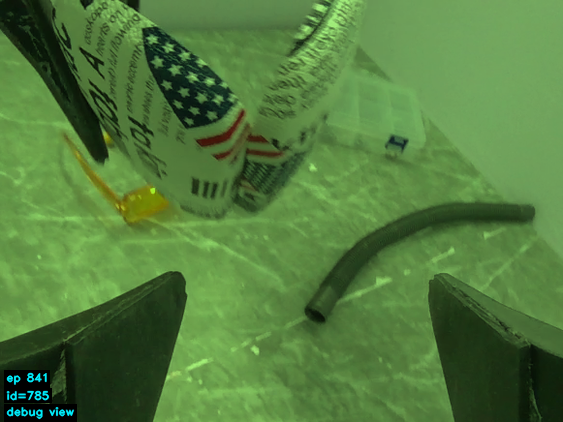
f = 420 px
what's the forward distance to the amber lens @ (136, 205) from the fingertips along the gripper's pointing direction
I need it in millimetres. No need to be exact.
199
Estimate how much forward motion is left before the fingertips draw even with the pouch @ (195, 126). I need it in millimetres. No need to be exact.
12
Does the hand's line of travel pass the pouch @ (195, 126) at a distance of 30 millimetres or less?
No
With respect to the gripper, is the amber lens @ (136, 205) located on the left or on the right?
left
